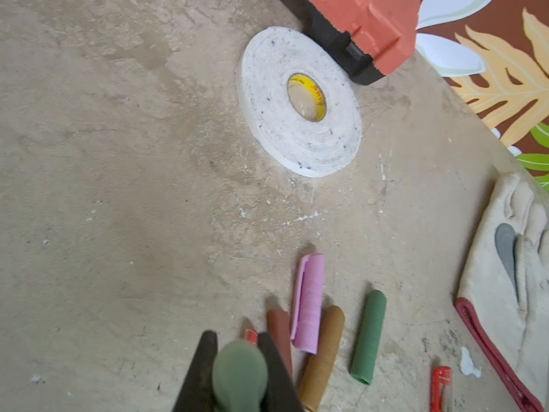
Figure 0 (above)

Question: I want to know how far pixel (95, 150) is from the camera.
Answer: Roughly 14.5cm.

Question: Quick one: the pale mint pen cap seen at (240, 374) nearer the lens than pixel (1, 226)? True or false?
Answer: True.

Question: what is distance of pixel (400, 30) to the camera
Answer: Roughly 25.3cm.

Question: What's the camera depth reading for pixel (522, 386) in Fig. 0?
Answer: Roughly 30.6cm.

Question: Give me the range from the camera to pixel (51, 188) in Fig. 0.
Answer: Roughly 13.0cm.

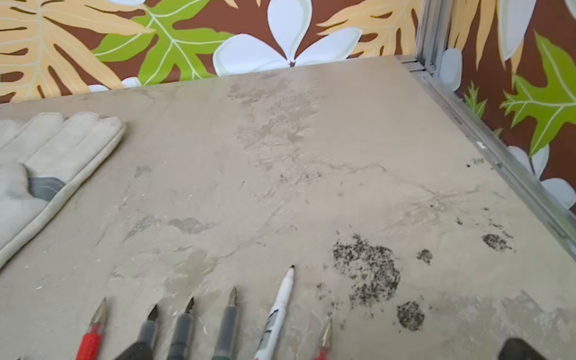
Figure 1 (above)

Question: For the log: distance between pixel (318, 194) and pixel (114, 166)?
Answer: Roughly 20.8cm.

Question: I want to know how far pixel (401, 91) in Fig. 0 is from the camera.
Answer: Roughly 34.9cm.

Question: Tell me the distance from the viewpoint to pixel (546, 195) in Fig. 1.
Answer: Roughly 33.4cm.

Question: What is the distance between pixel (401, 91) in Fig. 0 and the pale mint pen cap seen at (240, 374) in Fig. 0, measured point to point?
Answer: Roughly 35.7cm.

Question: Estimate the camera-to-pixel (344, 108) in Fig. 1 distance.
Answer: Roughly 40.8cm.

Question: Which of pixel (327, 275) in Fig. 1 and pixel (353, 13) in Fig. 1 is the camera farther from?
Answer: Pixel (353, 13) in Fig. 1.

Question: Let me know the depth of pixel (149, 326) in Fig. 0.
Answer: Roughly 14.4cm.

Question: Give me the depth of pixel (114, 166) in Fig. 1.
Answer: Roughly 36.6cm.

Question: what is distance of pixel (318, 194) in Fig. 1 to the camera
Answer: Roughly 31.3cm.

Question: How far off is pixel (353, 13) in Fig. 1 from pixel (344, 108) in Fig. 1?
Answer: Roughly 17.7cm.

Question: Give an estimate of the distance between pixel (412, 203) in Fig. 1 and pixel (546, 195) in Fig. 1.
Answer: Roughly 16.3cm.

